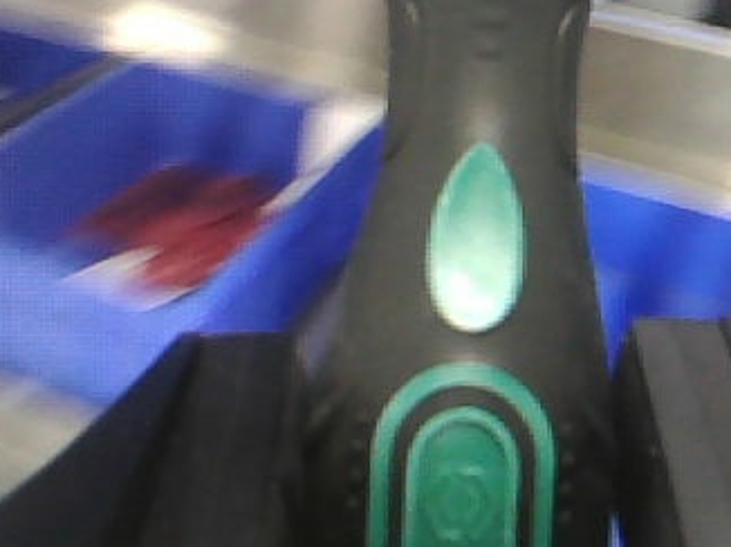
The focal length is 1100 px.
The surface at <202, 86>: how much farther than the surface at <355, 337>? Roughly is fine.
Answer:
I'd say 1304 millimetres.
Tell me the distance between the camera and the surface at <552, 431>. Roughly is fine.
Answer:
Close to 103 millimetres.
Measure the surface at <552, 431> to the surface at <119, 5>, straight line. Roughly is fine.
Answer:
692 millimetres
